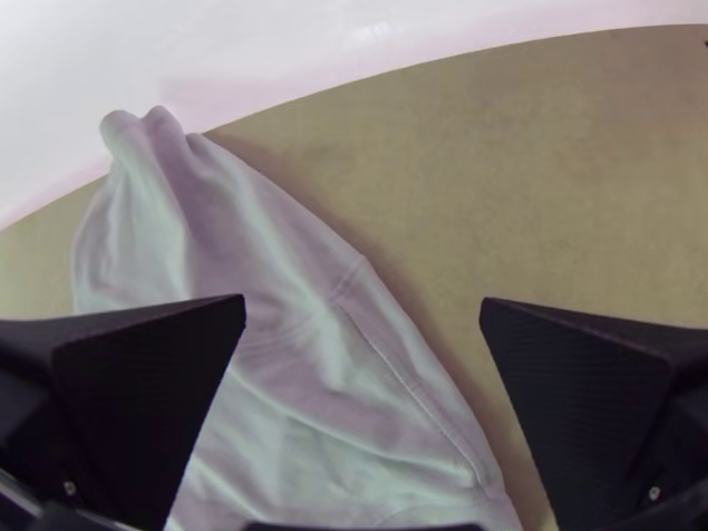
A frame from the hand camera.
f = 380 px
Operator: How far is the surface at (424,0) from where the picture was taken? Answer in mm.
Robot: 181 millimetres
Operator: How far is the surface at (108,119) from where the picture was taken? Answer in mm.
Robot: 199 millimetres
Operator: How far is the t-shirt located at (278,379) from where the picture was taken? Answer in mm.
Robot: 200 millimetres
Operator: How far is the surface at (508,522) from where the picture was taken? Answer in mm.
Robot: 166 millimetres
